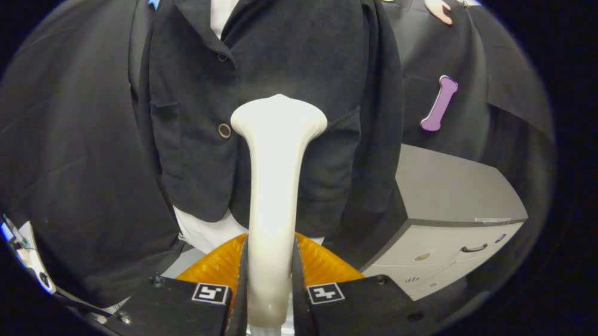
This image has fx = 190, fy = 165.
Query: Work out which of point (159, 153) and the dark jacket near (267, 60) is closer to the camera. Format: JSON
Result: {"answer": "dark jacket near (267, 60)"}
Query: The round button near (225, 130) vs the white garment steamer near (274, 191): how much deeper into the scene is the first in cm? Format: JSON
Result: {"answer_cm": 12.2}
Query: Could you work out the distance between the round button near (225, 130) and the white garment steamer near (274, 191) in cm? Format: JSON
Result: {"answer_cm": 16.8}
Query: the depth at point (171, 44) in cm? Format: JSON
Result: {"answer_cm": 19.7}
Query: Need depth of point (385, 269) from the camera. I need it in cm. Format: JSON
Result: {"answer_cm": 33.9}
